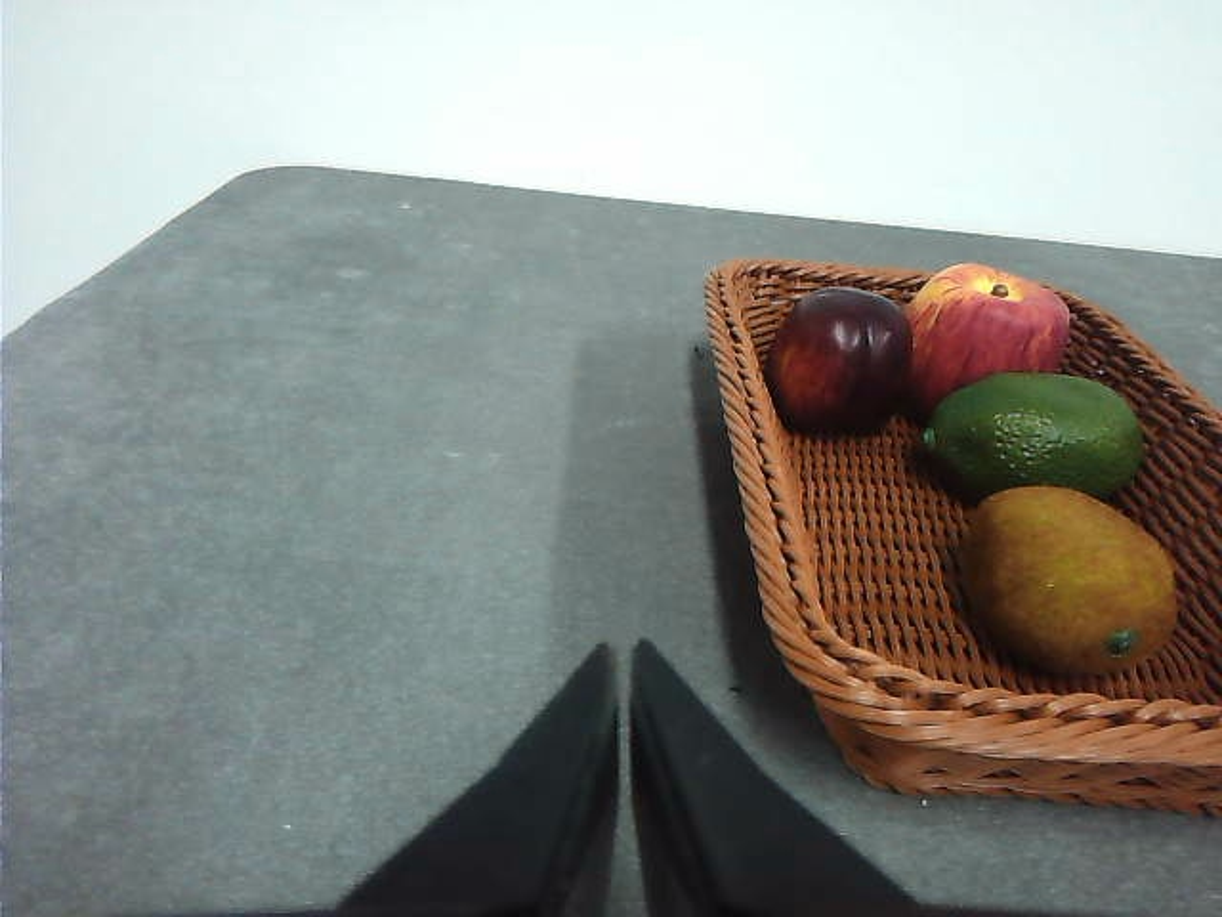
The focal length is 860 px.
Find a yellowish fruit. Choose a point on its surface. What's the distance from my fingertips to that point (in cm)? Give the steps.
Where the fingertips would meet: pixel (632, 667), depth ≈ 12.3 cm
Yellowish fruit: pixel (1068, 579), depth ≈ 25.5 cm
Ahead = object depth - fingertip depth = 25.5 - 12.3 = 13.2 cm
Right of the fingertips ≈ 12.8 cm
Down from the fingertips ≈ 0.6 cm
Distance = √(ahead² + right² + down²) = √(13.2² + 12.8² + 0.6²) = 18.4 cm
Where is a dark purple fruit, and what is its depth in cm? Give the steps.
Pixel: (841, 356)
Edge pixels: (839, 287), (839, 432)
Apparent size = 432 - 287 = 145 px
True size ≈ 6.4 cm
Distance from the camera = focal length × true size / apparent size = 860 × 6.4 / 145 = 38.0 cm
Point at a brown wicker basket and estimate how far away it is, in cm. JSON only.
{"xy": [802, 575], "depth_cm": 22.6}
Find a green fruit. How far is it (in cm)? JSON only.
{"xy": [1035, 432], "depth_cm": 32.7}
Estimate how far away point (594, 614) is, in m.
0.296
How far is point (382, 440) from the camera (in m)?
0.373
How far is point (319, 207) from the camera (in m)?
0.617
